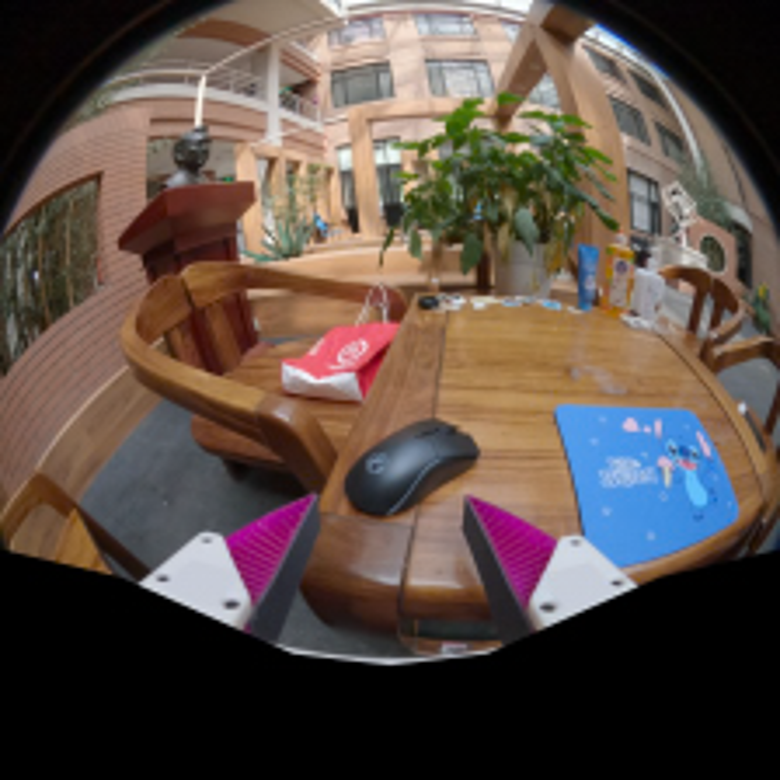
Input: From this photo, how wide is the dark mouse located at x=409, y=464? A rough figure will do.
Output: 6 centimetres
